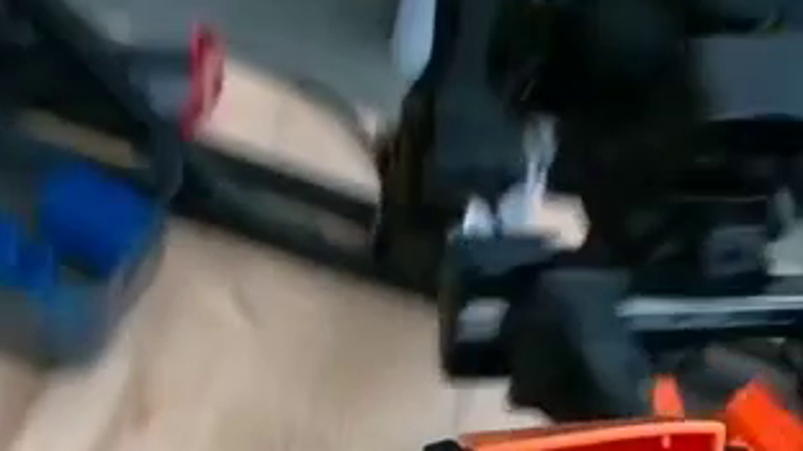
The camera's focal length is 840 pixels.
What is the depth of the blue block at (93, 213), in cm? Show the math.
True span ≈ 6.1 cm
Edges: (69, 264), (112, 177)
Apparent span = √((112 - 69)² + (264 - 177)²) = 97 px
Distance from the camera = focal length · true span / apparent span = 840 · 6.1 / 97 = 52.8 cm
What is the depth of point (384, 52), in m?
2.255
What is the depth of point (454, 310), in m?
0.270
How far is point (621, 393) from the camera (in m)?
0.237
